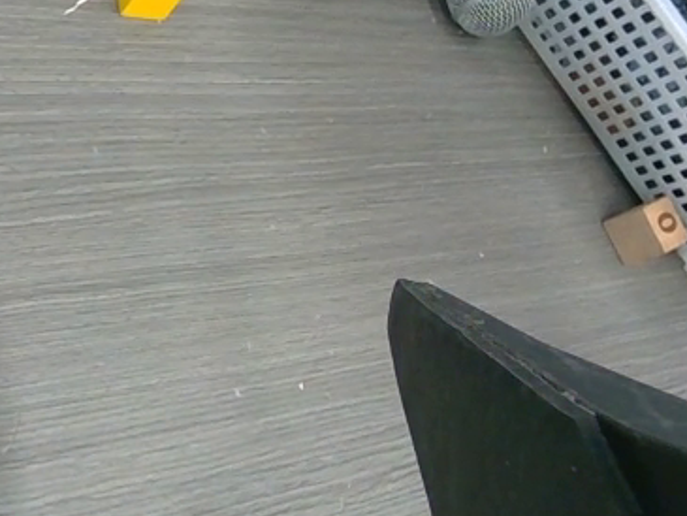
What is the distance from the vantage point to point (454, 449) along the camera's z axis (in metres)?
0.125

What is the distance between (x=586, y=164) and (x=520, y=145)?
5.7cm

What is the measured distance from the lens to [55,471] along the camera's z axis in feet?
1.029

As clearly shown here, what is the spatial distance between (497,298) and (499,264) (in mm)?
21

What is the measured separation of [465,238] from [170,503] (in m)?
0.232

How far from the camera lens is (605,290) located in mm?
542

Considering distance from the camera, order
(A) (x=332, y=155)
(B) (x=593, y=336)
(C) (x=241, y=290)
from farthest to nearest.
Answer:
1. (B) (x=593, y=336)
2. (A) (x=332, y=155)
3. (C) (x=241, y=290)

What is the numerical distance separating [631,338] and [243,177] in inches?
10.74

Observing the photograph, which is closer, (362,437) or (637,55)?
(362,437)

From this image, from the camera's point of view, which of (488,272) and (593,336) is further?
(593,336)

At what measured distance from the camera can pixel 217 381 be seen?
1.205ft

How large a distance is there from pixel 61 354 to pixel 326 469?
136 mm

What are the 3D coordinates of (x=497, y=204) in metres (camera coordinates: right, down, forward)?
(0.088, -0.033, 0.509)

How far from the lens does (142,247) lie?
362 mm

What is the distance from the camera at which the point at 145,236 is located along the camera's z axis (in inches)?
14.37

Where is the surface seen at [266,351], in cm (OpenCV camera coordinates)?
(-3.7, 4.3, 38.7)

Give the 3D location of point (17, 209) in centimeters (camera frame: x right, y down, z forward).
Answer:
(-14.0, -2.0, 33.1)

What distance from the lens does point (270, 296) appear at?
1.301ft

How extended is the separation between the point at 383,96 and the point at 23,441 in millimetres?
280

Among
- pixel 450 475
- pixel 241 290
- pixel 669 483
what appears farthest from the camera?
pixel 241 290

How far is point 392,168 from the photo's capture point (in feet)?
1.534

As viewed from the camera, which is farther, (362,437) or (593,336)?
(593,336)

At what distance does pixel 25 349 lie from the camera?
318 mm
